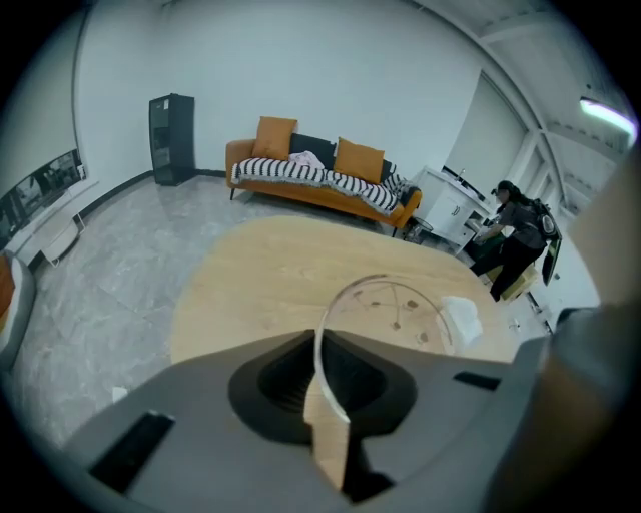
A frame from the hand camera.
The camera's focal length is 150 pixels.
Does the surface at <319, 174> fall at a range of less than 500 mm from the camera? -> no
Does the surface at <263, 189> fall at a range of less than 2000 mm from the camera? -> yes
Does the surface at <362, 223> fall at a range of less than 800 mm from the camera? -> no
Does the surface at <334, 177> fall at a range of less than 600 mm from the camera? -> no
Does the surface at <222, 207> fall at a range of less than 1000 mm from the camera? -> no
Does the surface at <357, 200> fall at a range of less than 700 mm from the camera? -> no
